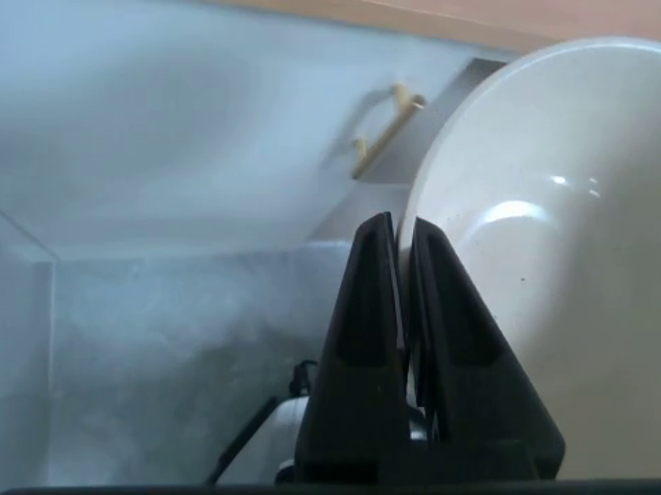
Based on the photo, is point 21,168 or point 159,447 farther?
point 159,447

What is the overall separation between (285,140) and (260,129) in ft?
0.10

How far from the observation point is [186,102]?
0.34 m

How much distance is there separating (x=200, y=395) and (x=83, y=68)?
0.71 meters

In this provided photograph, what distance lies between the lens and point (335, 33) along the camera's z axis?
0.919 feet

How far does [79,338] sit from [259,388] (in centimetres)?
33.9

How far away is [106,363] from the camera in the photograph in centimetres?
84.5

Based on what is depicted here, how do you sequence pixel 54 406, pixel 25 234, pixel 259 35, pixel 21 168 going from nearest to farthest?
pixel 259 35
pixel 21 168
pixel 25 234
pixel 54 406

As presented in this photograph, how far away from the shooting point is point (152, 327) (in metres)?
0.88

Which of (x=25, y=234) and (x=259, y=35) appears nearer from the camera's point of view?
(x=259, y=35)

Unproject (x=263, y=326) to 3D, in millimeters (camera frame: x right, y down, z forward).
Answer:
(-135, 164, 944)

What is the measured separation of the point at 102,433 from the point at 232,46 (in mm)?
782

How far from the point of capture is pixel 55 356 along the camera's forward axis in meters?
0.82

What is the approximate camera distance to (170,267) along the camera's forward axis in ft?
3.00

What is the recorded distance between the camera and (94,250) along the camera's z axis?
2.413ft

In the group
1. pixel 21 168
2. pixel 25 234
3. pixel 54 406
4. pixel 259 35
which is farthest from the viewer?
pixel 54 406

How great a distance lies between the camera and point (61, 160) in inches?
16.52

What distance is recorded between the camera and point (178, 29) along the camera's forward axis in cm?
27.0

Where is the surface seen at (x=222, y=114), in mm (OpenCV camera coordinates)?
(-85, -106, 366)

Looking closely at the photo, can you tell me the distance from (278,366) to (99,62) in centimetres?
73.5

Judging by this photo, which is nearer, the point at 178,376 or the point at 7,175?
the point at 7,175

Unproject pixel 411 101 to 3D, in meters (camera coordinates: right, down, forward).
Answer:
(0.060, -0.107, 0.326)

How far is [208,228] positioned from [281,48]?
1.410 ft
